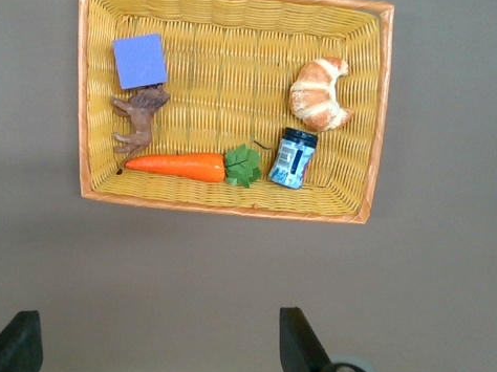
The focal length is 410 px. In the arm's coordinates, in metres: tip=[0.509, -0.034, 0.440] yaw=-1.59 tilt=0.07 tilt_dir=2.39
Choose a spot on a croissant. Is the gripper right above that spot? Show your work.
Croissant: pixel (314, 103)
Where the gripper would land: (192, 160)
Offset right in the picture ≈ 0.162 m
Offset up in the picture ≈ 0.078 m
Picture right, in the arm's axes = (cos(yaw), sin(yaw)) = (cos(-1.59), sin(-1.59)) = (-0.019, -1.000)
Picture up, in the arm's axes = (-sin(yaw), cos(yaw)) = (1.000, -0.019)
Move = offset right × picture right + offset up × picture up = 0.162 × (-0.019, -1.000) + 0.078 × (1.000, -0.019) = (0.075, -0.163) m
New position = tip + move = (0.509, -0.034) + (0.075, -0.163) = (0.584, -0.197) m
Distance to move = √(0.075² + (-0.163)²) = 0.179 m
Lined up (within 0.02 m)? 0.179 ≥ 0.02, so no
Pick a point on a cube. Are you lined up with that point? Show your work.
Cube: pixel (138, 55)
Where the gripper would land: (192, 160)
Offset right in the picture ≈ -0.065 m
Offset up in the picture ≈ 0.141 m
Picture right, in the arm's axes = (cos(yaw), sin(yaw)) = (cos(-1.59), sin(-1.59)) = (-0.019, -1.000)
Picture up, in the arm's axes = (-sin(yaw), cos(yaw)) = (1.000, -0.019)
Move = offset right × picture right + offset up × picture up = -0.065 × (-0.019, -1.000) + 0.141 × (1.000, -0.019) = (0.142, 0.062) m
New position = tip + move = (0.509, -0.034) + (0.142, 0.062) = (0.651, 0.028) m
Distance to move = √(0.142² + 0.062²) = 0.155 m
Lined up (within 0.02 m)? 0.155 ≥ 0.02, so no
